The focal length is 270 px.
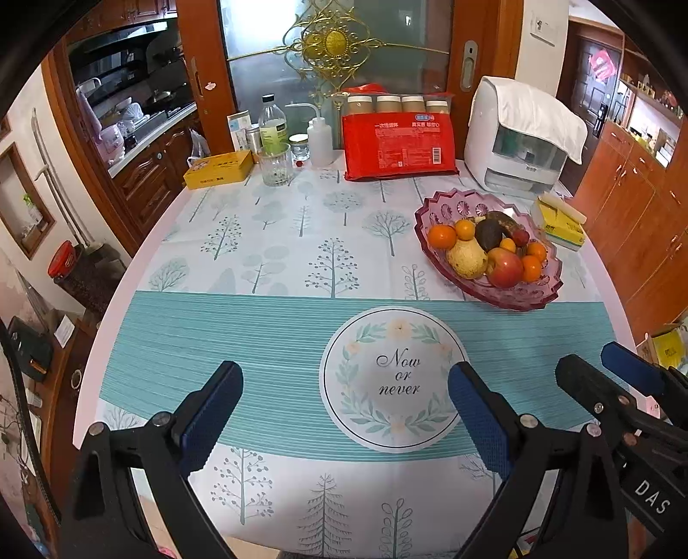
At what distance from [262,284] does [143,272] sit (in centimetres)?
29.6

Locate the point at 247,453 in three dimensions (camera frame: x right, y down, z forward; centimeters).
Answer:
(-11.8, 20.1, 26.8)

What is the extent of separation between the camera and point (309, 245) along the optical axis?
1.521ft

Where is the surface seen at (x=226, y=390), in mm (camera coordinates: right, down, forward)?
(-47, 40, 95)

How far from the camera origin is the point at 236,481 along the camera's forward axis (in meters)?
0.245

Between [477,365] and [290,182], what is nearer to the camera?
[477,365]

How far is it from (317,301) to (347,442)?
0.207 metres

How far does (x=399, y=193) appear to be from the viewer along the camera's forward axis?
555 mm

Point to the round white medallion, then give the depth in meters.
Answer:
(394,379), 0.324 meters

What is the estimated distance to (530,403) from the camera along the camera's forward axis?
284 millimetres

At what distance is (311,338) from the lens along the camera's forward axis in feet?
1.183

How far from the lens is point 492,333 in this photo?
1.158 feet

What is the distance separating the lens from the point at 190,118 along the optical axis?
4.551ft

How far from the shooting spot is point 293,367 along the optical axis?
0.336 m

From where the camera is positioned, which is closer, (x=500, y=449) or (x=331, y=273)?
(x=500, y=449)

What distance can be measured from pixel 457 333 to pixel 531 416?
0.311 m

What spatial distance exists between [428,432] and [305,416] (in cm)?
15.4

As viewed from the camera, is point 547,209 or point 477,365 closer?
point 477,365
